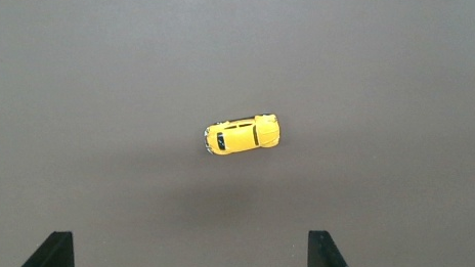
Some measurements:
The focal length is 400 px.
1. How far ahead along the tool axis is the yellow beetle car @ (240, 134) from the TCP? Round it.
Looks like 40 cm.
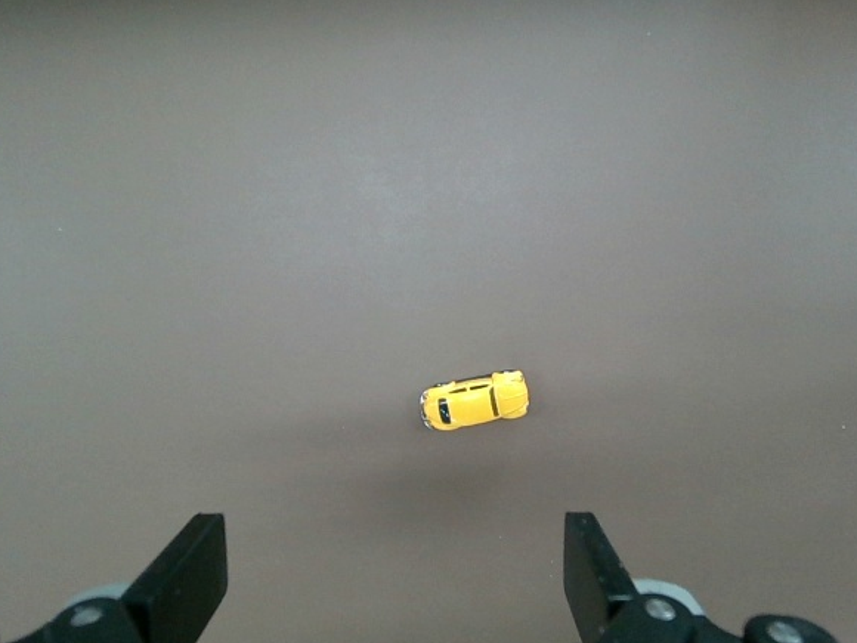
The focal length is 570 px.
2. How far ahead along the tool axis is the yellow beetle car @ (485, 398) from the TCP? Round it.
Looks like 40 cm.
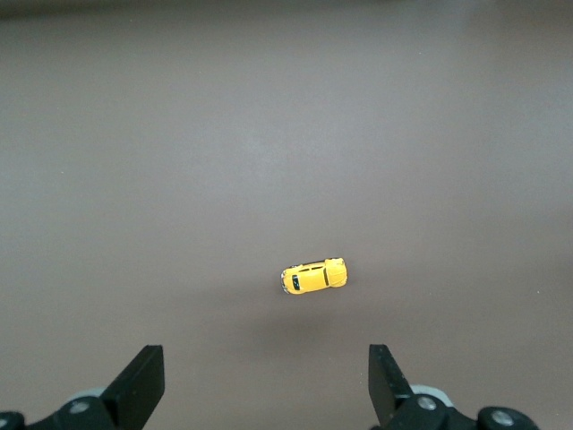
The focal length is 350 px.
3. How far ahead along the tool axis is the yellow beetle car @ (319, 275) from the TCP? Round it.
Looks like 40 cm.
